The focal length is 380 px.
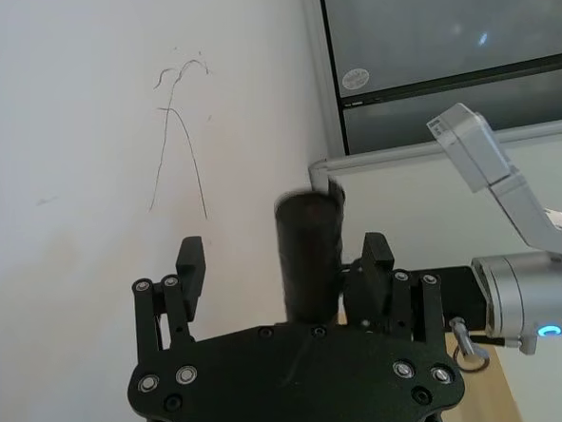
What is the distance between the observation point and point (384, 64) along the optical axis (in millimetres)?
1179

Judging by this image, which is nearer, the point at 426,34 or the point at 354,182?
the point at 354,182

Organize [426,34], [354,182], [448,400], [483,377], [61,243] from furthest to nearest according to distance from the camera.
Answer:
1. [426,34]
2. [354,182]
3. [483,377]
4. [61,243]
5. [448,400]

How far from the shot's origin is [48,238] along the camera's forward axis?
0.588ft

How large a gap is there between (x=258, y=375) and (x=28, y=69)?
17.2 centimetres

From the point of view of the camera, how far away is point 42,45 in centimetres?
17.9

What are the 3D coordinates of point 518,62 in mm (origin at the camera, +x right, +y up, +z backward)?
(724, 453, -1139)

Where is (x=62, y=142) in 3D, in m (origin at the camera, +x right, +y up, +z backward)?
(-0.113, 0.036, -0.189)

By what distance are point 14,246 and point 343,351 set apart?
14.9 centimetres

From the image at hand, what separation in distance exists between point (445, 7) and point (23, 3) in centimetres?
121.6

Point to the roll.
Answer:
[308,254]

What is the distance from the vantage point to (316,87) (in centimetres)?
104.6

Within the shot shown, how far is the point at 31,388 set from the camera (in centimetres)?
17.1

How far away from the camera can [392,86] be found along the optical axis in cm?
120.4

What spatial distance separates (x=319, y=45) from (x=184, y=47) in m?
0.827

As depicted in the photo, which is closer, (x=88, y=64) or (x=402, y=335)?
(x=402, y=335)

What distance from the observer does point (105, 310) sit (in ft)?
0.709

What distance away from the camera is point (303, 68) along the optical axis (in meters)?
0.880
